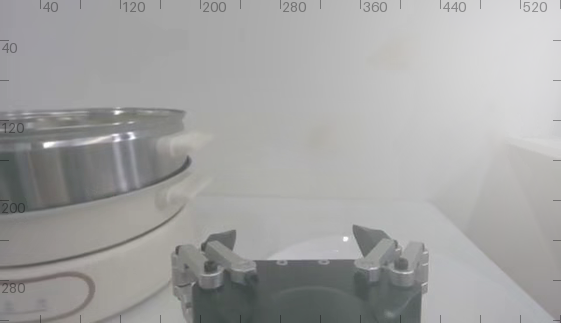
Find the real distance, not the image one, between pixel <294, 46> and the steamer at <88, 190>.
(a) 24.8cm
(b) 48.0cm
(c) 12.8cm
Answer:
b
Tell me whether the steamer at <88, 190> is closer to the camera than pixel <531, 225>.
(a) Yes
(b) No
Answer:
a
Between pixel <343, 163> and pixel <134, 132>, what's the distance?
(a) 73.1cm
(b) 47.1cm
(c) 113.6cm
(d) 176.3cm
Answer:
b
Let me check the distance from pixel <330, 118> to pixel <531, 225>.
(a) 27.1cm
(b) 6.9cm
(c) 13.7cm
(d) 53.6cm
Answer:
d
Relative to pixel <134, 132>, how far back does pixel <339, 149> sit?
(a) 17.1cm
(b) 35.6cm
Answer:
b
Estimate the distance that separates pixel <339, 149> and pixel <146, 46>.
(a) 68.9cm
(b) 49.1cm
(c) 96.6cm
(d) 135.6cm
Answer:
b
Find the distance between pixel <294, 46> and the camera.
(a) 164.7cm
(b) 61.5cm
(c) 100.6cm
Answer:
b
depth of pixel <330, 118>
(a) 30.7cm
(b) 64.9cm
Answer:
b
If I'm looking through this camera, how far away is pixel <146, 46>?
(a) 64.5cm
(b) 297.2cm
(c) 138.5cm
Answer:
a
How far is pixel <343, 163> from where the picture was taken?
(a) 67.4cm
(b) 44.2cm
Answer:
a
